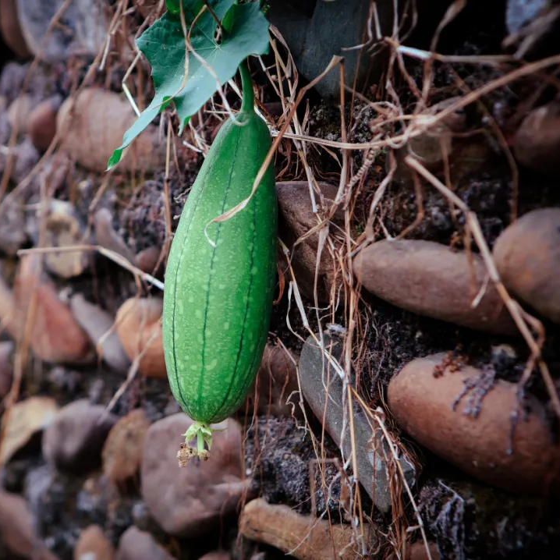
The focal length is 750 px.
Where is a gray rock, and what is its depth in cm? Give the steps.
Position in the image: (337, 426)
Edge pixels: (303, 347), (391, 505)
Span in the image = sqrt((391 - 303)**2 + (505 - 347)**2) = 181 px
Physical span ~ 12.1 cm
Depth = focal length * physical span / span in the image = 750 * 12.1 / 181 = 50.1 cm
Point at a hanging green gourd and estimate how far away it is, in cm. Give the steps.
Position in the image: (223, 277)
Edge pixels: (200, 452), (246, 72)
Span in the image = sqrt((246 - 200)**2 + (452 - 72)**2) = 383 px
Physical span ~ 24.0 cm
Depth = focal length * physical span / span in the image = 750 * 24.0 / 383 = 47.0 cm
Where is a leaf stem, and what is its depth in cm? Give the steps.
Position in the image: (246, 89)
Edge pixels: (244, 59), (249, 112)
Span in the image = sqrt((249 - 244)**2 + (112 - 59)**2) = 53 px
Physical span ~ 3.4 cm
Depth = focal length * physical span / span in the image = 750 * 3.4 / 53 = 48.1 cm
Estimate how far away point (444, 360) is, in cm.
45.8
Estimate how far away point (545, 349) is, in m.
0.42
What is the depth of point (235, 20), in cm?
47.0
